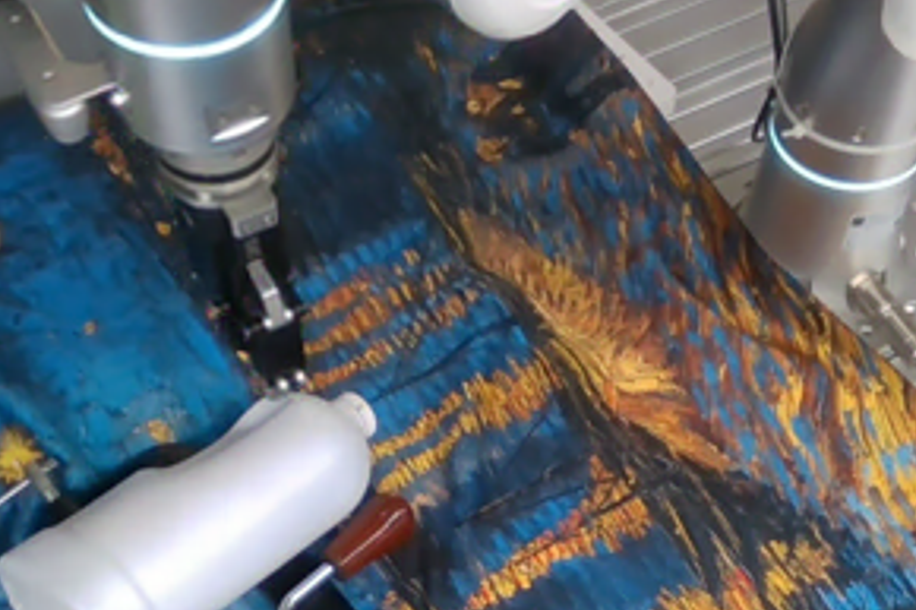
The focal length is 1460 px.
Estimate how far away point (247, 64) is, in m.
0.731
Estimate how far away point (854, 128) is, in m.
1.055
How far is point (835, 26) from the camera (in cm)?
100.6
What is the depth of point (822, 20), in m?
1.017
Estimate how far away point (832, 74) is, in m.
1.029
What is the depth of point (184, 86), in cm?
72.6
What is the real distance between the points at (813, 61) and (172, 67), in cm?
50.8
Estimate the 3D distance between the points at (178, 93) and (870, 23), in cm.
49.3
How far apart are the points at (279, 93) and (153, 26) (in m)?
0.090
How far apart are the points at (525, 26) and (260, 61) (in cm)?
14.1
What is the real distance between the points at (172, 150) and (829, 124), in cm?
51.6
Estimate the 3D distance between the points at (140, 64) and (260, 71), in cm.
5.9
